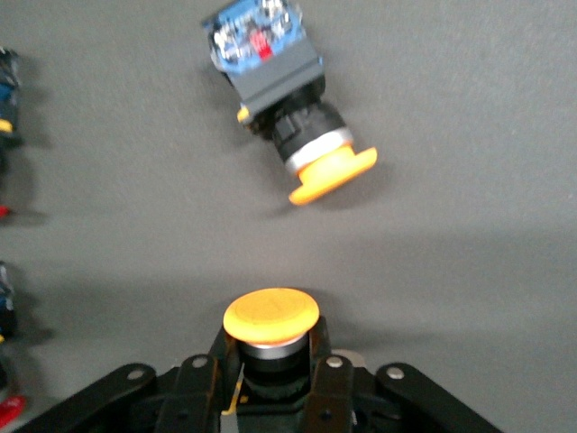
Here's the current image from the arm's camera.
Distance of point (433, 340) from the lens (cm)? Roughly 16.4 centimetres.
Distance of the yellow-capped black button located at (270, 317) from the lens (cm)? Roughly 14.2 centimetres.
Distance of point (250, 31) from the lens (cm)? Roughly 12.7 centimetres.
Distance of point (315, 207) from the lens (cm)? Roughly 16.0 centimetres.
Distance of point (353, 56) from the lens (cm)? Roughly 15.3 centimetres.
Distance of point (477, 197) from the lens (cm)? Roughly 15.6 centimetres.
